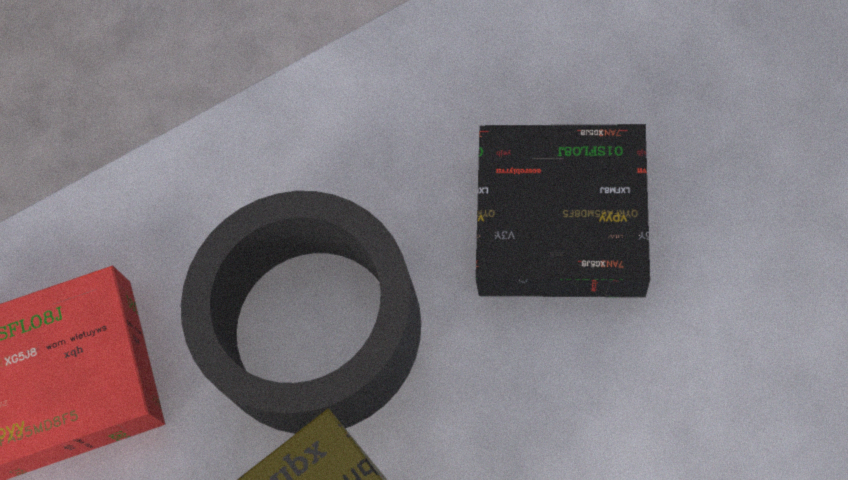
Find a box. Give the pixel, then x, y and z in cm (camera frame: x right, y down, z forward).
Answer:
(562, 211), at (6.4, -1.3, 53.3)

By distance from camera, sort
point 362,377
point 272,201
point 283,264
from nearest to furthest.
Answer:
point 362,377
point 272,201
point 283,264

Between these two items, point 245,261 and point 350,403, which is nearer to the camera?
point 350,403

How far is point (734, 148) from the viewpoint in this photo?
0.565 m

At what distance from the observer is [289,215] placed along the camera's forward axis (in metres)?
0.524

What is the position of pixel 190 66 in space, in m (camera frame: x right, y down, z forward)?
(-0.341, -0.254, 1.699)

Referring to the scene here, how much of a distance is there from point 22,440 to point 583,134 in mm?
292

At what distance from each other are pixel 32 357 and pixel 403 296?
0.176 meters

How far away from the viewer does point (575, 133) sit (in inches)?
21.51

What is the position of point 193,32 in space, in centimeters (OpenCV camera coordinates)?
(-34.1, -30.7, 171.8)

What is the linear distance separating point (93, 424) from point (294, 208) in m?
0.132

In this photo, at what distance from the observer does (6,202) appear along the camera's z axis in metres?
1.650

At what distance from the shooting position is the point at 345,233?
0.524 metres

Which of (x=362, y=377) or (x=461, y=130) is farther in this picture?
(x=461, y=130)

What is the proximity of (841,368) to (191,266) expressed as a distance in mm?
296

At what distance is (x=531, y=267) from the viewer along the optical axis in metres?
0.526

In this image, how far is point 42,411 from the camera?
525mm

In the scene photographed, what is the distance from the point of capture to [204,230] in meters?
0.578
